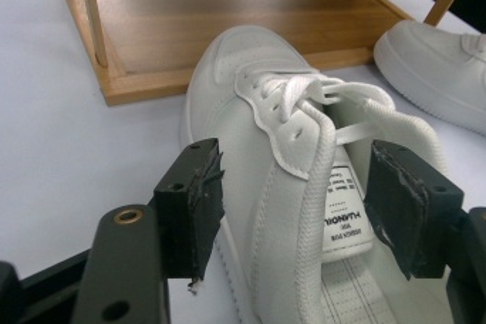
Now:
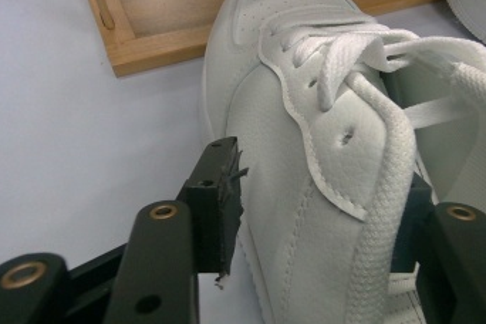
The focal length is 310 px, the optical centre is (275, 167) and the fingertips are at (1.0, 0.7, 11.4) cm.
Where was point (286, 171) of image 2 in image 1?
[258, 167]
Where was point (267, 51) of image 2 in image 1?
[242, 88]
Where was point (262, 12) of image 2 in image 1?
[236, 61]
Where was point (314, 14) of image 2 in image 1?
[276, 65]
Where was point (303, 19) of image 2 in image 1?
[267, 67]
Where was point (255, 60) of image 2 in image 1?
[232, 94]
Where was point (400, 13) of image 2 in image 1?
[342, 70]
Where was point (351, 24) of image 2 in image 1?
[302, 73]
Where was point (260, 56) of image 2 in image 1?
[236, 91]
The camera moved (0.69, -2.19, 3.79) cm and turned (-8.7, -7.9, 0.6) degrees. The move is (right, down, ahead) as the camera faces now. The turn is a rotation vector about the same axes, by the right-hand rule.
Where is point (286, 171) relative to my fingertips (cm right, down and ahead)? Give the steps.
In image 1: (258, 167)
Lens distortion: small
Without the rotation = (258, 167) rotated by (8.7, 7.9, -0.6) degrees = (301, 119)
Shift in y = 119 − 171 = -52 px
Pixels from centre = 119 − 167 = -48 px
Depth = (focal length × move down − pixels from centre × move ahead) / shift = (310 × (-2.19) − (-48) × 3.79) / (-52) = (-678.9 − (-181.92)) / (-52) = -496.98 / (-52) = 9.6 cm
Right of the camera = (x − centre x) × depth / focal length = (286 − 275) × 9.6 / 310 = 0.3 cm
Down from the camera = (y − centre y) × depth / focal length = (171 − 167) × 9.6 / 310 = 0.1 cm
From the fingertips = (right, down, depth) − fingertips = (0.3, 0.1, 9.6) − (1.0, 0.7, 11.4) = (-0.7, -0.6, -1.8) cm
Would closing now pinch that exact spot? maybe
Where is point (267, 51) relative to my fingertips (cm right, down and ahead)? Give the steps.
In image 1: (242, 88)
Lens distortion: small
Without the rotation = (242, 88) rotated by (8.7, 7.9, -0.6) degrees = (283, 36)
Shift in x = 283 − 267 = 16 px
Pixels from centre = 283 − 275 = 8 px
Depth = (focal length × move right − pixels from centre × move ahead) / shift = (310 × 0.69 − 8 × 3.79) / 16 = (213.9 − 30.32) / 16 = 183.58 / 16 = 11.5 cm
Right of the camera = (x − centre x) × depth / focal length = (267 − 275) × 11.5 / 310 = -0.3 cm
Down from the camera = (y − centre y) × depth / focal length = (51 − 167) × 11.5 / 310 = -4.3 cm
From the fingertips = (right, down, depth) − fingertips = (-0.3, -4.3, 11.5) − (1.0, 0.7, 11.4) = (-1.3, -5.0, 0.1) cm
Would closing now pinch that exact spot? no
